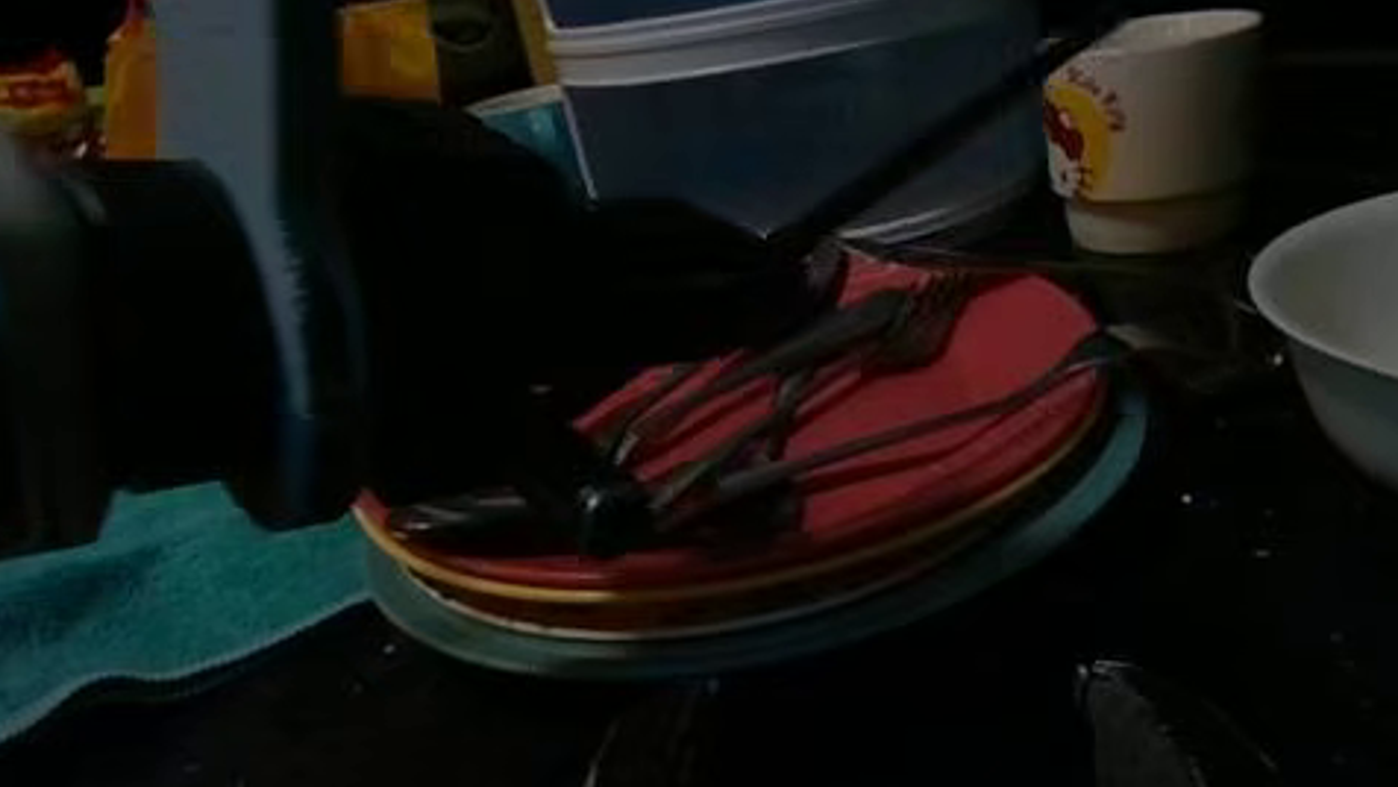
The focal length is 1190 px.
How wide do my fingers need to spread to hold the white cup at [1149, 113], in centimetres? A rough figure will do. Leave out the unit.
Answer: 8
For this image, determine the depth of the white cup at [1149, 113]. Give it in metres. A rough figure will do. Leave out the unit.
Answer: 0.45
